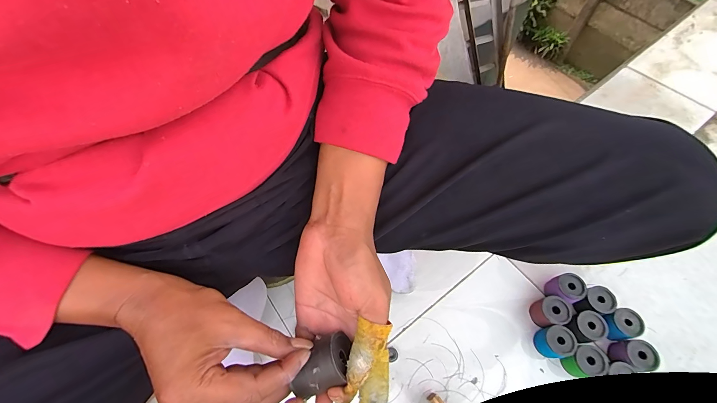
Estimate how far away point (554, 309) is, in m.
0.514
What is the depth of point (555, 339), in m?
0.495
